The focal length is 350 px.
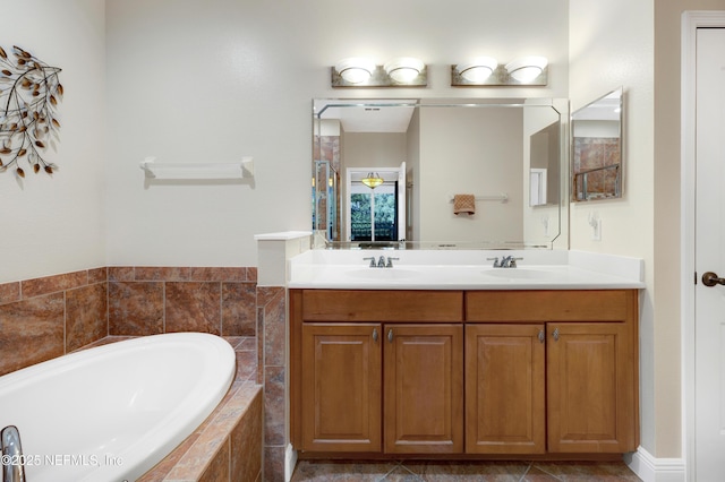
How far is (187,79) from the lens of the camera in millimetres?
2166

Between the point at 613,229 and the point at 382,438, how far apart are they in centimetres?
156

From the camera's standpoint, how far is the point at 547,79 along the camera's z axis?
7.20 ft

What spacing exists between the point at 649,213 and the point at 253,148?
82.9 inches

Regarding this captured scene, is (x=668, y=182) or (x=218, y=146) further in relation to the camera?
(x=218, y=146)

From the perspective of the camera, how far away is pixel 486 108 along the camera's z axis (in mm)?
2191

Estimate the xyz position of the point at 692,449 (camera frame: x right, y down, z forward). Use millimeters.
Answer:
(1455, 921, 1544)

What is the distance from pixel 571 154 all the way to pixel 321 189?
5.14 feet

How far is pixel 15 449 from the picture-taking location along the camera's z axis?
0.77 metres

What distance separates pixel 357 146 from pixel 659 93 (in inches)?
59.4

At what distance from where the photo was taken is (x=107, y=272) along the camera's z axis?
2.15 m

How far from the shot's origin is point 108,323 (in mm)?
2133

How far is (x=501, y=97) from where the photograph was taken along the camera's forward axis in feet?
7.20

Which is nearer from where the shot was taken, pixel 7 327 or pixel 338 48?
pixel 7 327

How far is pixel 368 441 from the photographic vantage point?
1.61 meters

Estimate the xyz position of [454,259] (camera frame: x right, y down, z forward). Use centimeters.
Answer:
(59, 12, 223)

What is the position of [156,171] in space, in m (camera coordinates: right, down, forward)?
(-1.26, -0.43, 2.15)

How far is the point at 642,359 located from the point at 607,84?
4.58ft

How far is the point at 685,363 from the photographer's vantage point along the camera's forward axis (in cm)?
155

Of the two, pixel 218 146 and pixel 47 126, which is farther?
pixel 218 146

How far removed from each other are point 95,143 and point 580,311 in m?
2.78
